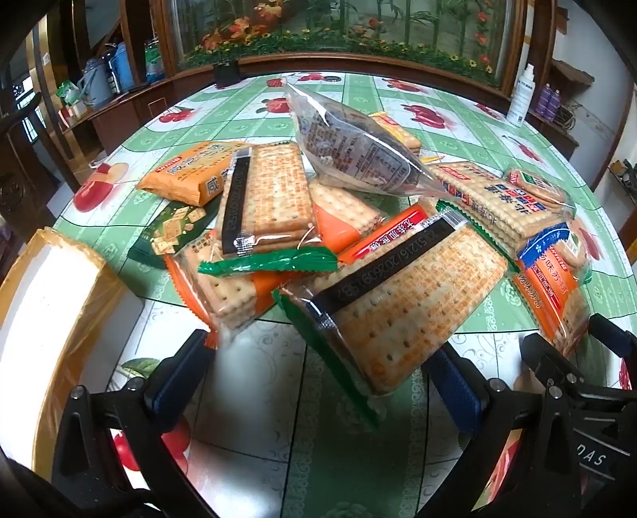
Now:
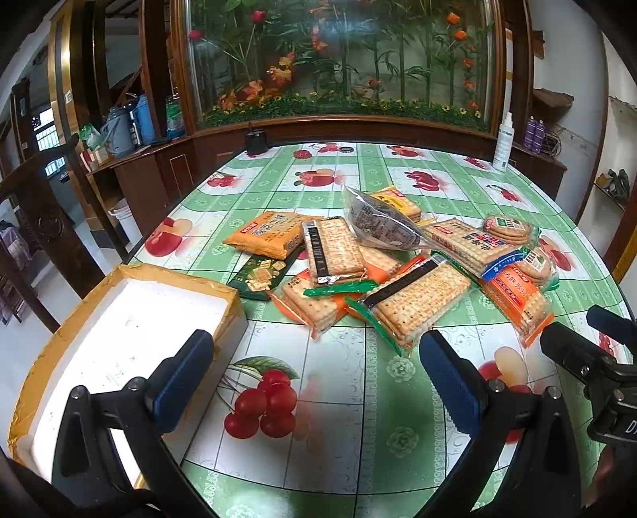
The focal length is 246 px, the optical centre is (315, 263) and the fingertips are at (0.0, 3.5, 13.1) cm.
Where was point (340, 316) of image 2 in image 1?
[265, 307]
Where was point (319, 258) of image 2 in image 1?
[234, 204]
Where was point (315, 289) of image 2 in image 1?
[216, 262]
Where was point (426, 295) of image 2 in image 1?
[436, 291]
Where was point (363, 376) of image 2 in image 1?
[293, 417]
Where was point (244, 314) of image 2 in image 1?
[130, 291]
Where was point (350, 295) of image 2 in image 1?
[281, 281]
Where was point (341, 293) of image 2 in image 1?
[264, 271]
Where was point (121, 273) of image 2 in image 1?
[41, 238]
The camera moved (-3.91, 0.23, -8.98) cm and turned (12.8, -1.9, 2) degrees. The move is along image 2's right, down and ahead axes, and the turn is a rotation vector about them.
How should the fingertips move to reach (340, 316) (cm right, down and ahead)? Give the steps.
Match in image 1: (265, 307)
Lens distortion: small
Without the rotation = (265, 307) rotated by (-12.8, 1.9, -2) degrees = (273, 368)
Disparity in x = 273 - 340 = -67 px
Pixels from centre = 273 - 315 = -42 px
Depth = (focal length * move right - pixels from centre * move ahead) / disparity = (246 * (-3.91) - (-42) * (-8.98)) / (-67) = (-961.86 - 377.16) / (-67) = -1339.02 / (-67) = 20.0 cm
Right of the camera: about 2.0 cm
Down from the camera: about 4.5 cm
Offset = (right, down, depth) - fingertips = (2.0, 4.5, 20.0) - (0.0, 3.5, 13.1) = (2.0, 1.0, 6.9) cm
Between the fingers? no
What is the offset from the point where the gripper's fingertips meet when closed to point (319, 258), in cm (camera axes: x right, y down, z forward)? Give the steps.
Match in image 1: (234, 204)
Lens distortion: small
Without the rotation = (234, 204) rotated by (-12.8, 1.9, -2) degrees = (244, 263)
Disparity in x = 244 - 319 = -75 px
Pixels from centre = 244 - 315 = -71 px
Depth = (focal length * move right - pixels from centre * move ahead) / disparity = (246 * (-3.91) - (-71) * (-8.98)) / (-75) = (-961.86 - 637.58) / (-75) = -1599.44 / (-75) = 21.3 cm
Right of the camera = (x - centre x) * depth / focal length = (319 - 315) * 21.3 / 246 = 0.3 cm
Down from the camera = (y - centre y) * depth / focal length = (258 - 263) * 21.3 / 246 = -0.4 cm
Offset = (right, down, depth) - fingertips = (0.3, -0.4, 21.3) - (0.0, 3.5, 13.1) = (0.3, -3.9, 8.2) cm
Between the fingers? no
